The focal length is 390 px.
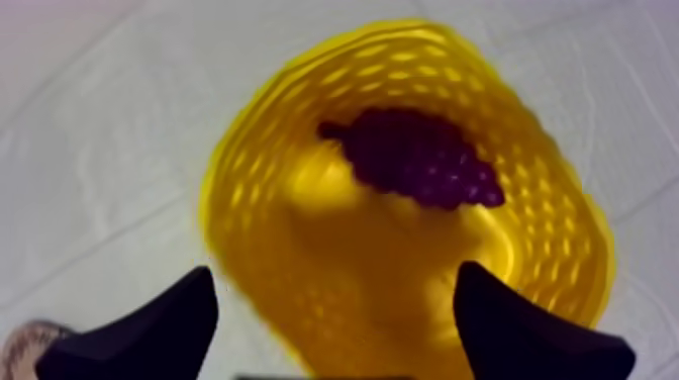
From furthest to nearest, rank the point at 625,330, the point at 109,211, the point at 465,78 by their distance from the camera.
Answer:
the point at 109,211, the point at 625,330, the point at 465,78

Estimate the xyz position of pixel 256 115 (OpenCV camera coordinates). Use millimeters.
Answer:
(-50, -40, 201)

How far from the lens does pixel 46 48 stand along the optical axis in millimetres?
331

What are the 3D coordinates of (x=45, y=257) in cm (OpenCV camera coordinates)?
(-32.6, 7.0, 32.4)

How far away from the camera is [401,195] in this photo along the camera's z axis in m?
0.288

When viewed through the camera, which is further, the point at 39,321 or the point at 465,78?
the point at 39,321

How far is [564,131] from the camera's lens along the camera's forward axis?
283mm

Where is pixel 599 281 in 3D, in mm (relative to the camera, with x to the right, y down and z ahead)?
(145, 52, 191)

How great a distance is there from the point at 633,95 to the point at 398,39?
0.778 ft

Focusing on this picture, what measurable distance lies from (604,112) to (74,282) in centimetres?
52.3

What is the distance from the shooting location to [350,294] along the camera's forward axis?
0.287 m

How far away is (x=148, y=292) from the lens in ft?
1.016

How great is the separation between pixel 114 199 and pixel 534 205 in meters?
0.349

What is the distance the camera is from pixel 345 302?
0.915 ft

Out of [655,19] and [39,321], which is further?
[39,321]

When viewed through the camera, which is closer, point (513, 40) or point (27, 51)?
point (513, 40)

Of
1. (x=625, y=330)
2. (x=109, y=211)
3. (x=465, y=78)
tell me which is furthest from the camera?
(x=109, y=211)

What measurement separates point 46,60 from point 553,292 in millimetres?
535

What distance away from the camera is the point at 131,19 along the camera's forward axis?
12.73 inches

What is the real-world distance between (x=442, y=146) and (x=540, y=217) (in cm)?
8.4

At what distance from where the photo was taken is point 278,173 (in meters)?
0.270

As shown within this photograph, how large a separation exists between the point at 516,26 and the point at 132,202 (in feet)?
1.208

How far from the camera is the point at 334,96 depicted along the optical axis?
0.247 meters
